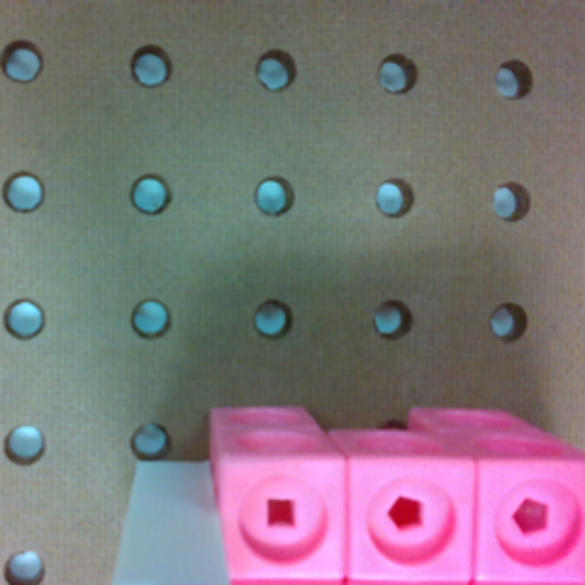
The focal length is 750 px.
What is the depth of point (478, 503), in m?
0.118
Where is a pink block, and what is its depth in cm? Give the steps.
Location: (410, 481)
Edge pixels: (349, 508), (471, 508)
Size in pixels = 471 - 349 = 122 px
Real size ≈ 1.9 cm
Distance = focal length · real size / size in pixels = 750 · 1.9 / 122 = 11.7 cm
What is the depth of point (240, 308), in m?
0.155
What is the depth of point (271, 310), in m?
0.158
